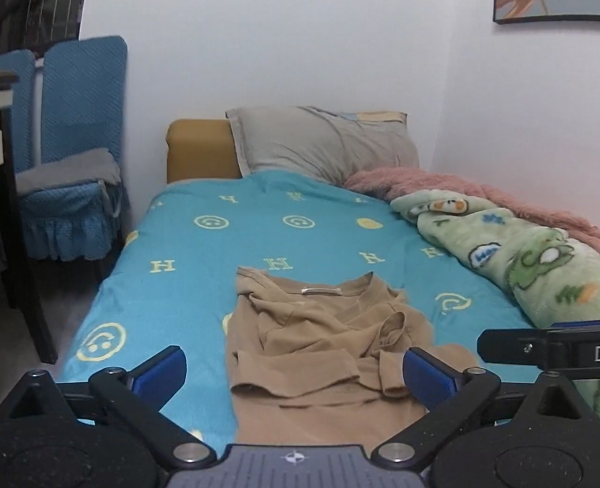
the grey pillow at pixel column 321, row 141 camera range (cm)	112.1
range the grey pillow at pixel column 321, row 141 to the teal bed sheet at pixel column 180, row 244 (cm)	66.3
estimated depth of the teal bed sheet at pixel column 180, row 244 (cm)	63.3
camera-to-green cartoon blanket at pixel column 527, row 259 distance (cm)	57.8
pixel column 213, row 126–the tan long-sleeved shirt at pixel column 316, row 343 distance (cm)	99.2
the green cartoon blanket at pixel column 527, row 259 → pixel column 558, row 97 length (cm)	60.8
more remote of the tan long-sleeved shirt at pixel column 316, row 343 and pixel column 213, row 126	pixel column 213, row 126
